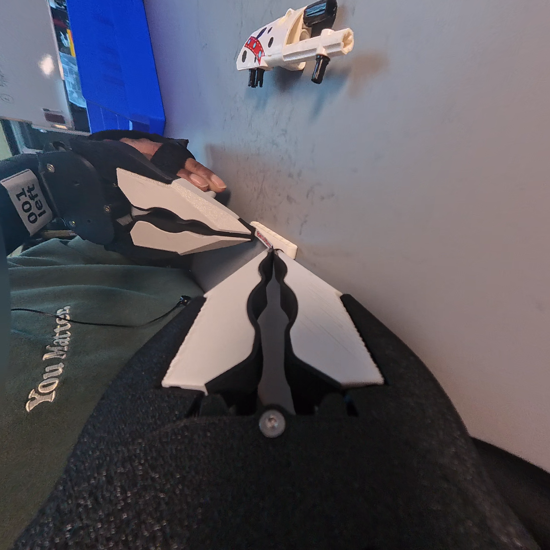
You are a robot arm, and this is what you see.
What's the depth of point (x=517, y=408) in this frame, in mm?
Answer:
Approximately 73 millimeters
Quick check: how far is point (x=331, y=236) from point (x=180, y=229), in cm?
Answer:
Approximately 12.1 centimeters
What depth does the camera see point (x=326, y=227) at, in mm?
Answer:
Approximately 128 millimeters
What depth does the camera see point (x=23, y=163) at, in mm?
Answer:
Approximately 164 millimeters
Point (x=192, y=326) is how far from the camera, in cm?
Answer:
Approximately 8.1 centimeters
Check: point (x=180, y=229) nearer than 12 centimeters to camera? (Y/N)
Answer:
N
